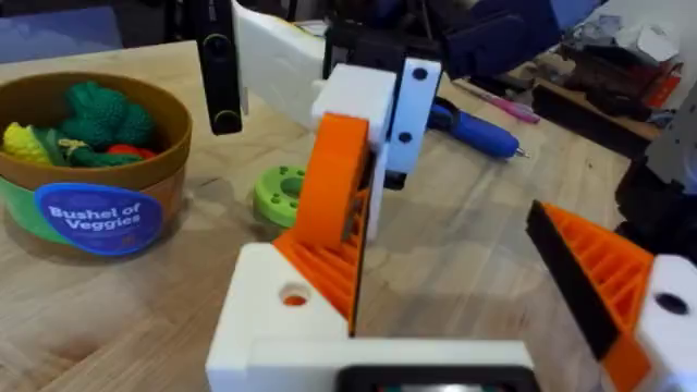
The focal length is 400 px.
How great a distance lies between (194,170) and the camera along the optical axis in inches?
16.76

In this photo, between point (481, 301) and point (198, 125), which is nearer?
point (481, 301)

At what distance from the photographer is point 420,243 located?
1.432 ft

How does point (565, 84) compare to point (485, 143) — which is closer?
point (485, 143)

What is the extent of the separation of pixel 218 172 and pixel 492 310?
31.8cm

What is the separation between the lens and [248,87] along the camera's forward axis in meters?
0.299

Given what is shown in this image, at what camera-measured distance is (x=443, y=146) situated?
643 millimetres

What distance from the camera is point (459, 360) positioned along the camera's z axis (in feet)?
0.260

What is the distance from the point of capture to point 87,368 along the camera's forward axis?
249 mm

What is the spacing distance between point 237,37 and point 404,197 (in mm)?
286

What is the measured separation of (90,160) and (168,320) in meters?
0.127

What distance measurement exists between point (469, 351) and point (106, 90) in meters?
0.343

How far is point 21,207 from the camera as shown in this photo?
10.38 inches

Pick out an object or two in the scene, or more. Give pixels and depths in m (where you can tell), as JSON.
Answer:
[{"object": "white holder", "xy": [277, 316], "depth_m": 0.100}, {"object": "lime-green ring", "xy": [281, 195]}]

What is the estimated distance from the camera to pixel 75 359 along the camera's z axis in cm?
25.1

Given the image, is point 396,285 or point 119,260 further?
point 396,285

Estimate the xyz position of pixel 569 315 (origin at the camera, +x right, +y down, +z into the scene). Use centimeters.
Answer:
(23.2, 12.0, 41.1)

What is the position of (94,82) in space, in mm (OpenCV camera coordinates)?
(-208, -97, 328)
